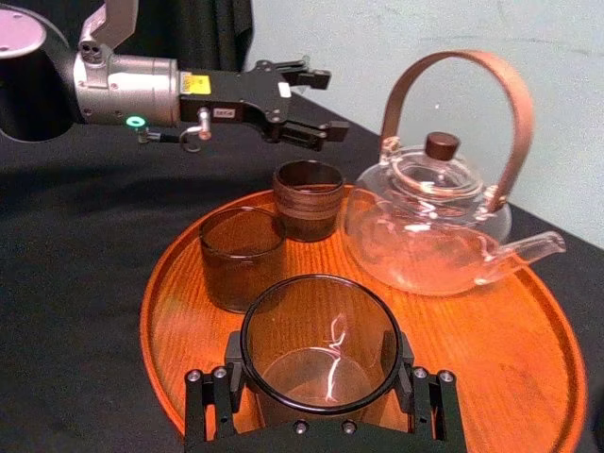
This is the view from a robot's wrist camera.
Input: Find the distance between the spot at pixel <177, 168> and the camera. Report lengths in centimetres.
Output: roughly 51.0 centimetres
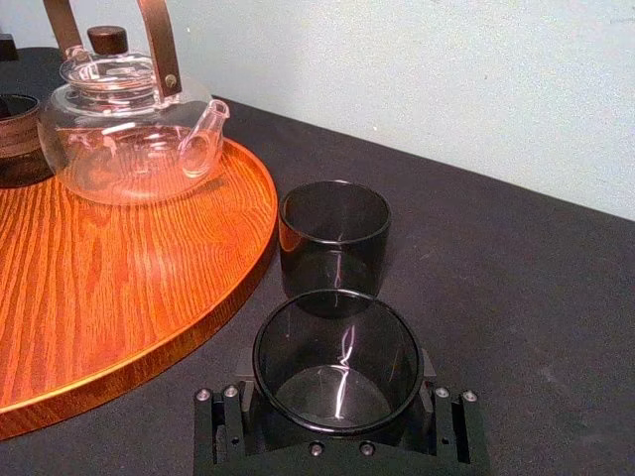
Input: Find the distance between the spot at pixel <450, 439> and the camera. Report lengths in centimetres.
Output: roughly 14.0 centimetres
